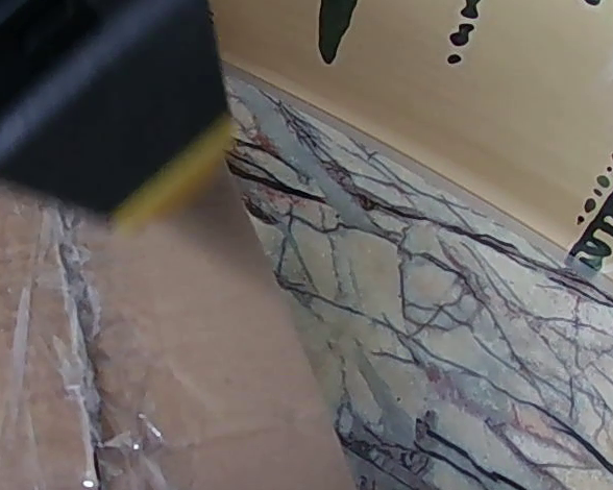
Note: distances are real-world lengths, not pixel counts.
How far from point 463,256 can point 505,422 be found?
133mm

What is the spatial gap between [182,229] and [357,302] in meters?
0.237

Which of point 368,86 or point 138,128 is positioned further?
point 368,86

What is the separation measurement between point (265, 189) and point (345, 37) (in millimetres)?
151

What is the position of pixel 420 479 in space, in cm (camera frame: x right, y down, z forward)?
(6.9, 12.8, 37.0)

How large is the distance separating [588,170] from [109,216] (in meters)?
0.440

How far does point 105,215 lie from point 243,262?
0.248ft

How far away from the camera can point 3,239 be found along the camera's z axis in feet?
0.672

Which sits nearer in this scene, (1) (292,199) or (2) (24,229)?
(2) (24,229)

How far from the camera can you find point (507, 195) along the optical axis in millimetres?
553

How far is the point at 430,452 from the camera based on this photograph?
15.09 inches

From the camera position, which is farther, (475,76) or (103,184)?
(475,76)

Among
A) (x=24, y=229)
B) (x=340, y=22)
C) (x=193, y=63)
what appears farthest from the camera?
(x=340, y=22)

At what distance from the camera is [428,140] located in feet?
1.860

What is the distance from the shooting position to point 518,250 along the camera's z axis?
1.686 feet

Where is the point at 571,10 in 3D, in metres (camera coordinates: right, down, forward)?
(0.194, -0.155, 0.439)

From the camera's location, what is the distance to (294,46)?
0.582 m

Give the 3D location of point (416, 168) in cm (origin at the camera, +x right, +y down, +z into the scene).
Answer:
(9.0, -6.0, 55.5)

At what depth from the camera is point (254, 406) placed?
185 millimetres

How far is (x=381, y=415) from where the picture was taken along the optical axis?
394 mm

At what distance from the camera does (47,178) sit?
0.449ft

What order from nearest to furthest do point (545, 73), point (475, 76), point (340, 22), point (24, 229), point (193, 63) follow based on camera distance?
point (193, 63) < point (24, 229) < point (545, 73) < point (475, 76) < point (340, 22)

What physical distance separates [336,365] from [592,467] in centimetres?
18.4
